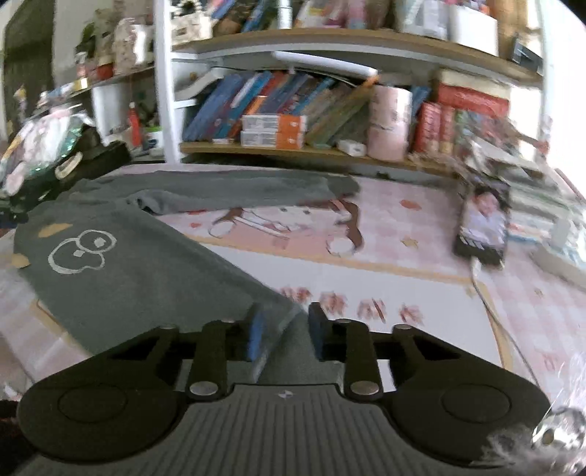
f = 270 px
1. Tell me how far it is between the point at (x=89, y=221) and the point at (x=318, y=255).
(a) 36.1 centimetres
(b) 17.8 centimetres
a
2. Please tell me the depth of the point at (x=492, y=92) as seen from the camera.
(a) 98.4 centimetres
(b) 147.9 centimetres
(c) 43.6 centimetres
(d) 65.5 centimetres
c
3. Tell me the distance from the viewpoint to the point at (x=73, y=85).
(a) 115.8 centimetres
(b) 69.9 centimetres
b
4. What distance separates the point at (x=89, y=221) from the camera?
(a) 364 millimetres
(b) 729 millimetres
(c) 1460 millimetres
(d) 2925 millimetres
a
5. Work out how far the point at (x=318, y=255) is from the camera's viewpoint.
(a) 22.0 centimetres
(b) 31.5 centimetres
b
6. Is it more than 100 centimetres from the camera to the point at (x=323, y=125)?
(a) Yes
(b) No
b
